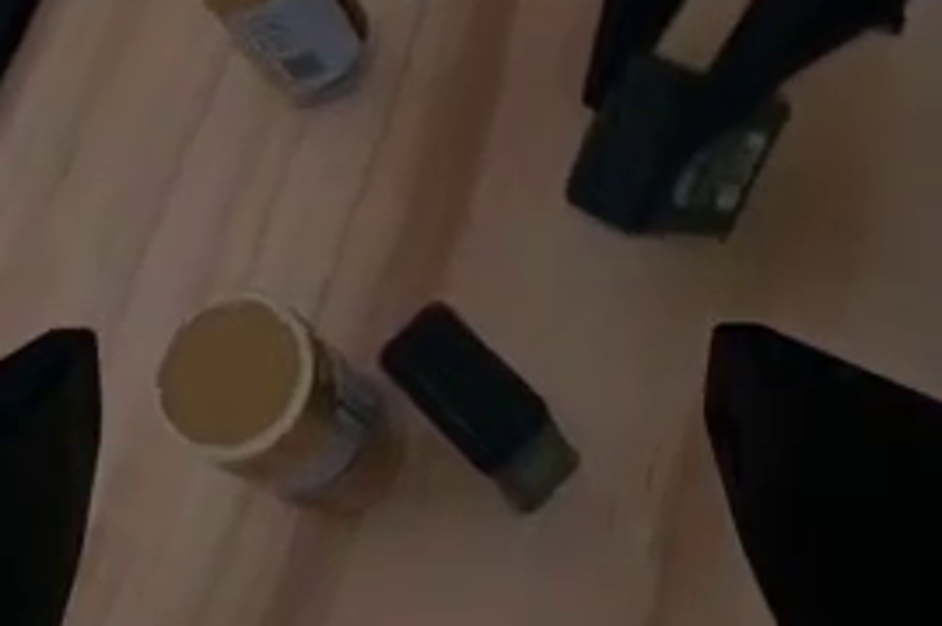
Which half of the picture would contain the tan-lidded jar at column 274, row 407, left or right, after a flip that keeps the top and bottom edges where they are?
Right

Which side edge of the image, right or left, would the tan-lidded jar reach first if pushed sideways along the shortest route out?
Left

